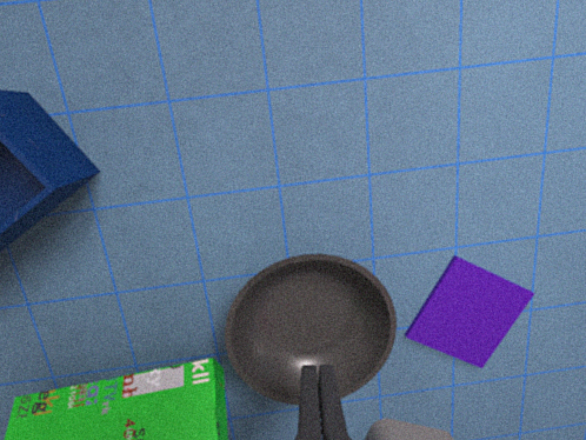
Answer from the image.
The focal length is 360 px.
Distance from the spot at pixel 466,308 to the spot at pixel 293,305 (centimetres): 9.4 centimetres
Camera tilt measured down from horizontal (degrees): 73 deg
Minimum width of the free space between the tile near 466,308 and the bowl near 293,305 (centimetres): 2.4 centimetres
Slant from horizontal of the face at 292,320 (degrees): 0 deg
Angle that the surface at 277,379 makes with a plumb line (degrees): 32 deg
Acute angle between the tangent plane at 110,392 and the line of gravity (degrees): 37 deg
